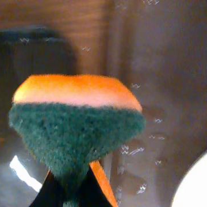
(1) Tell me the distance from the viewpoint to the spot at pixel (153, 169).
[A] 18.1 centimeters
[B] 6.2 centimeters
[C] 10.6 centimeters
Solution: A
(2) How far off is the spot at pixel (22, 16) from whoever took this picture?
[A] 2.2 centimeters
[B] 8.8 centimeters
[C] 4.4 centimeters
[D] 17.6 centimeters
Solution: D
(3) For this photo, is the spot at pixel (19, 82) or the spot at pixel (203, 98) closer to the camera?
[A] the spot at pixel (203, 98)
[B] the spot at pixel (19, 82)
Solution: A
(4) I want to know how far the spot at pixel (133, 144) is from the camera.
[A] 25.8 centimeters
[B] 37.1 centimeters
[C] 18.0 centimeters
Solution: C
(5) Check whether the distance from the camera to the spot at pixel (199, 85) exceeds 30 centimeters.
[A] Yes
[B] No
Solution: B
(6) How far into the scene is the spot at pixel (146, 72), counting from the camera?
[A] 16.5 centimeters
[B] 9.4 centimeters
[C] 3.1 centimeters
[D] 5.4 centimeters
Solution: A
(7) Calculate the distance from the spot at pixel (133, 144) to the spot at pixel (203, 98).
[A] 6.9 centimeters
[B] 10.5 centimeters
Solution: A
